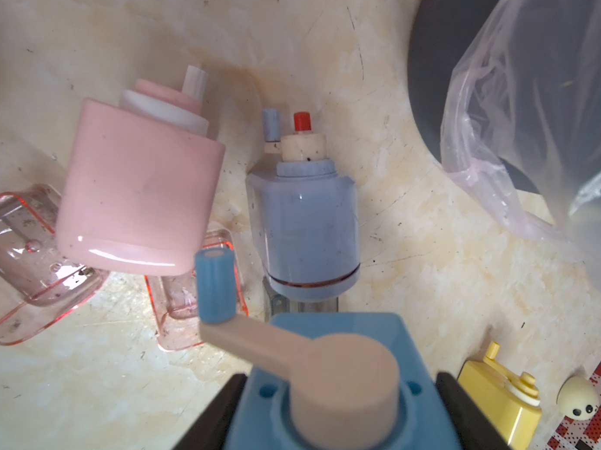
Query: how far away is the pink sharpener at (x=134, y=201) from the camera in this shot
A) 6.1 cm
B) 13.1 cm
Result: B) 13.1 cm
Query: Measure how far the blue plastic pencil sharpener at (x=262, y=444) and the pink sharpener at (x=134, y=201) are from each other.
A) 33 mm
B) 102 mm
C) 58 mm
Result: B) 102 mm
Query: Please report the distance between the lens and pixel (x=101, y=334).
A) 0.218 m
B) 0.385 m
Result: A) 0.218 m
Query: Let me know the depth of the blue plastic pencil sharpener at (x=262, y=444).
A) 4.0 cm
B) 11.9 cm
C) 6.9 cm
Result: C) 6.9 cm
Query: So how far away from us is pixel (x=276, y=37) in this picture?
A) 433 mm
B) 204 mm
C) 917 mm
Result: B) 204 mm
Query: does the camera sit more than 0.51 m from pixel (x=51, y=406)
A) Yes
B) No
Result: B) No
